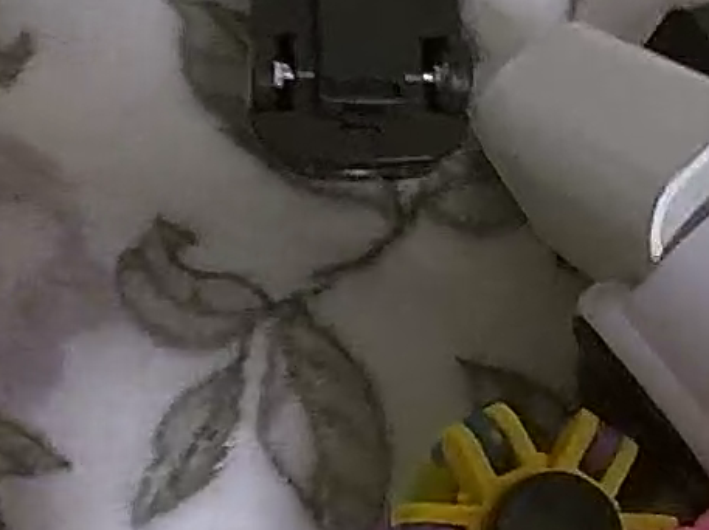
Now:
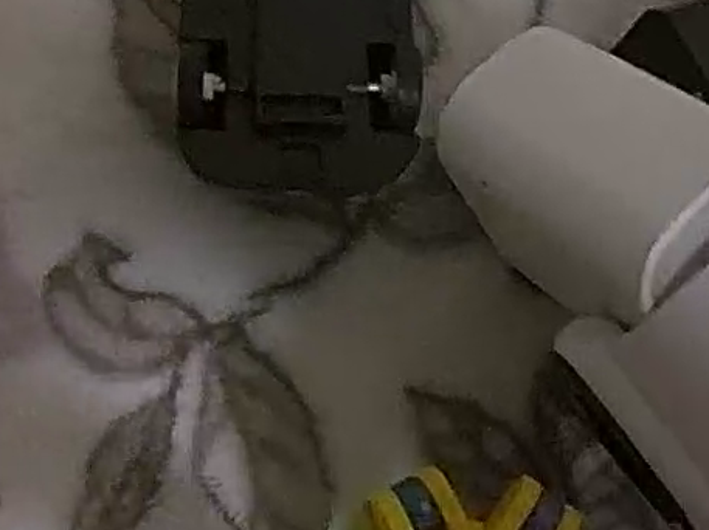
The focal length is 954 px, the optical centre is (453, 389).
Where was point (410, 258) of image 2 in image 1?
[459, 241]
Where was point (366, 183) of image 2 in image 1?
[420, 160]
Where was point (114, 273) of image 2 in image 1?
[182, 254]
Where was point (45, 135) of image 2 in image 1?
[117, 130]
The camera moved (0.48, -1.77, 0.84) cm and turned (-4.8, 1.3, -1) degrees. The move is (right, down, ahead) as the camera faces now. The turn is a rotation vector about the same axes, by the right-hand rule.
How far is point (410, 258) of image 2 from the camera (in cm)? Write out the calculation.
In image 1: (459, 241)
Lens distortion: small
With the camera's turn undone = (459, 241) rotated by (4.8, -1.3, 1) degrees = (441, 158)
Parallax in y = 158 - 258 = -100 px
Pixels from centre = 158 - 389 = -231 px
Depth = (focal length * move down - pixels from centre * move ahead) / parallax = (954 * (-1.77) - (-231) * 0.84) / (-100) = (-1688.58 - (-194.04)) / (-100) = -1494.54 / (-100) = 14.9 cm
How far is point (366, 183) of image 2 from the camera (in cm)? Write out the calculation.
In image 1: (420, 160)
Lens distortion: small
With the camera's turn undone = (420, 160) rotated by (4.8, -1.3, 1) degrees = (402, 72)
Parallax in y = 72 - 183 = -111 px
Pixels from centre = 72 - 389 = -317 px
Depth = (focal length * move down - pixels from centre * move ahead) / parallax = (954 * (-1.77) - (-317) * 0.84) / (-111) = (-1688.58 - (-266.28)) / (-111) = -1422.3 / (-111) = 12.8 cm
